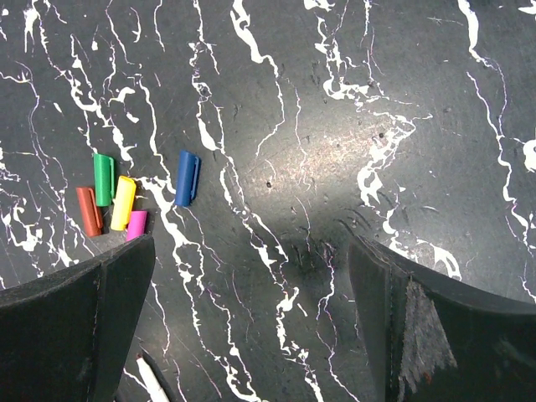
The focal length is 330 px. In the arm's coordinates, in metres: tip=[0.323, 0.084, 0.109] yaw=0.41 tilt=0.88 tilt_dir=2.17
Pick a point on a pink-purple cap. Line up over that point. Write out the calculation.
Pink-purple cap: pixel (138, 217)
Going straight down, the gripper lands at: (282, 224)
Gap right in the image ≈ -0.109 m
Gap up in the image ≈ 0.004 m
Image right, in the arm's axes = (cos(yaw), sin(yaw)) = (cos(0.41), sin(0.41)) = (0.917, 0.399)
Image up, in the arm's axes = (-sin(yaw), cos(yaw)) = (-0.399, 0.917)
Move = gap right × image right + gap up × image up = -0.109 × (0.917, 0.399) + 0.004 × (-0.399, 0.917) = (-0.102, -0.040) m
New position = tip + move = (0.323, 0.084) + (-0.102, -0.040) = (0.221, 0.044) m
Distance to move = √((-0.102)² + (-0.040)²) = 0.110 m
Lined up already (within 0.02 m)? 0.110 ≥ 0.02, so no
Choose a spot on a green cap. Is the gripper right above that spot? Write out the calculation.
Green cap: pixel (103, 163)
Going straight down, the gripper lands at: (282, 224)
Gap right in the image ≈ -0.139 m
Gap up in the image ≈ 0.045 m
Image right, in the arm's axes = (cos(yaw), sin(yaw)) = (cos(0.41), sin(0.41)) = (0.917, 0.399)
Image up, in the arm's axes = (-sin(yaw), cos(yaw)) = (-0.399, 0.917)
Move = gap right × image right + gap up × image up = -0.139 × (0.917, 0.399) + 0.045 × (-0.399, 0.917) = (-0.145, -0.014) m
New position = tip + move = (0.323, 0.084) + (-0.145, -0.014) = (0.178, 0.070) m
Distance to move = √((-0.145)² + (-0.014)²) = 0.146 m
Lined up (within 0.02 m)? 0.146 ≥ 0.02, so no
